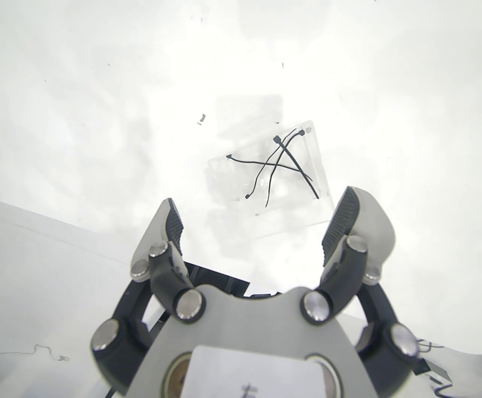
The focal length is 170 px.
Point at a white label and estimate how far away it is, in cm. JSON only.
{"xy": [216, 372], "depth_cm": 4.2}
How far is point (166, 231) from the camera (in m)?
0.094
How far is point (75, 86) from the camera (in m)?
0.174
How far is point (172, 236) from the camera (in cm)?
9.8
